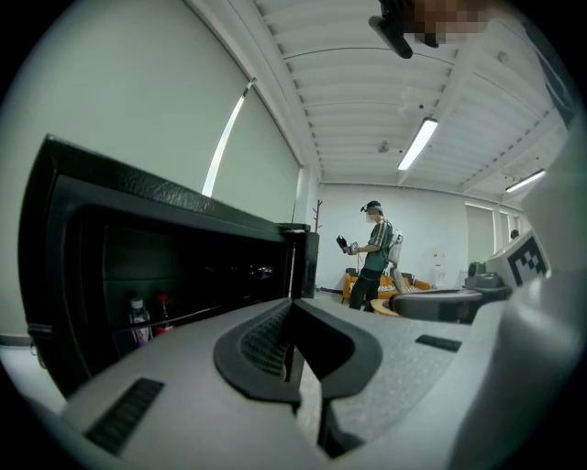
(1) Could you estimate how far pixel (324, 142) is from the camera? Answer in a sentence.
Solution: The estimated depth of pixel (324, 142) from the camera is 224.5 cm.
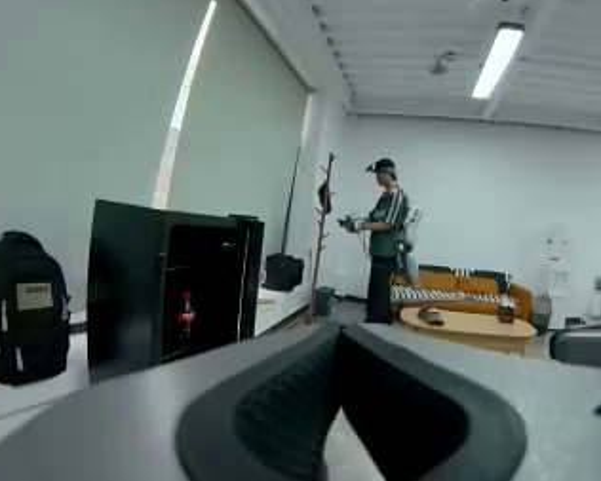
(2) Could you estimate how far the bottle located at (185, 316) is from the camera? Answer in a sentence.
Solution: The estimated depth of the bottle located at (185, 316) from the camera is 101.1 cm.
